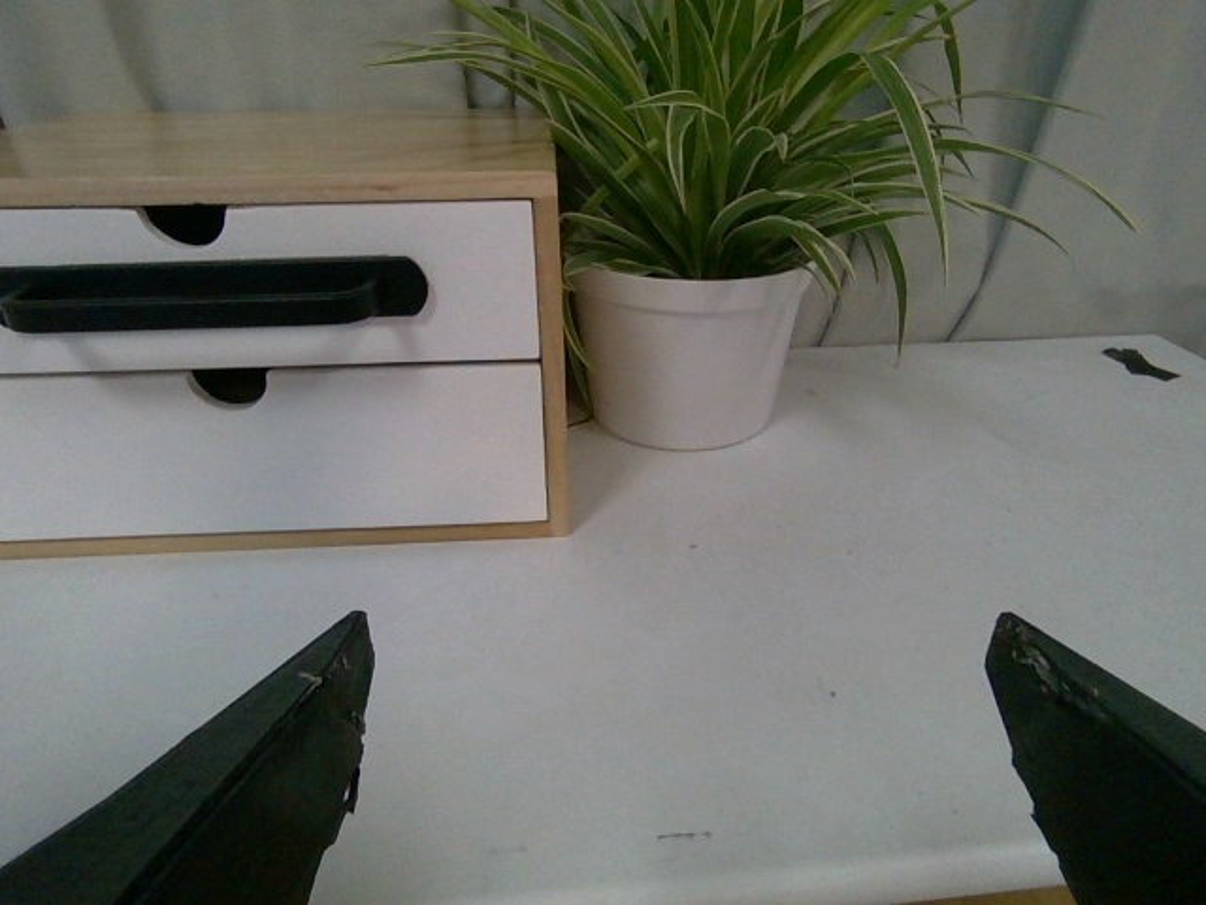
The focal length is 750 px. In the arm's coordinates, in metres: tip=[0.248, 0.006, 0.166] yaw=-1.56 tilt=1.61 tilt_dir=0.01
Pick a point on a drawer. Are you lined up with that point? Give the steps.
Drawer: at (470, 281)
Going straight down, the gripper lands: below the picture
Offset right in the picture ≈ -0.074 m
Offset up in the picture ≈ 0.282 m
Picture right, in the arm's axes = (cos(yaw), sin(yaw)) = (cos(-1.56), sin(-1.56)) = (0.011, -1.000)
Picture up, in the arm's axes = (-sin(yaw), cos(yaw)) = (1.000, 0.011)
Move = offset right × picture right + offset up × picture up = -0.074 × (0.011, -1.000) + 0.282 × (1.000, 0.011) = (0.281, 0.077) m
Target = tip + move = (0.248, 0.006) + (0.281, 0.077) = (0.529, 0.083) m
Distance to move = √(0.281² + 0.077²) = 0.291 m
Lined up (within 0.02 m)? 0.291 ≥ 0.02, so no
